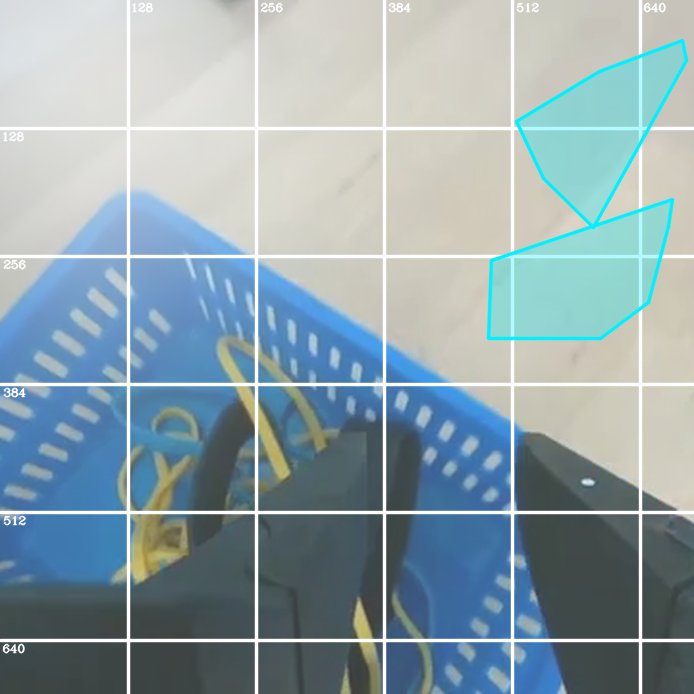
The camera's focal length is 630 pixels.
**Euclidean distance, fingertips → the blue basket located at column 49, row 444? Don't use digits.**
Thirteen centimetres.

